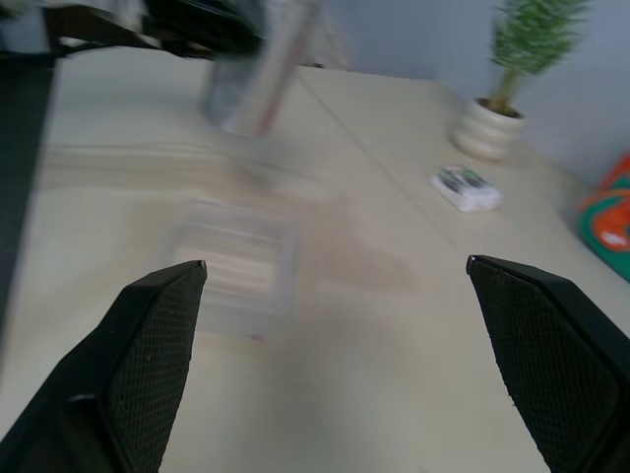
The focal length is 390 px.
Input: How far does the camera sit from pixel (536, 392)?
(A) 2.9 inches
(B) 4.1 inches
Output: (A)
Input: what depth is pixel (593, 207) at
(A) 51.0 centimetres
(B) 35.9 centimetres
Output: (A)
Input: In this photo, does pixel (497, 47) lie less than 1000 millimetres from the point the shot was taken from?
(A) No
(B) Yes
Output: (B)
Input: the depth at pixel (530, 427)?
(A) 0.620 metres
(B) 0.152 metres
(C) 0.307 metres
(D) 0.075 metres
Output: (D)
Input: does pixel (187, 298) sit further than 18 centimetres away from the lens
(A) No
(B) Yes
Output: (A)
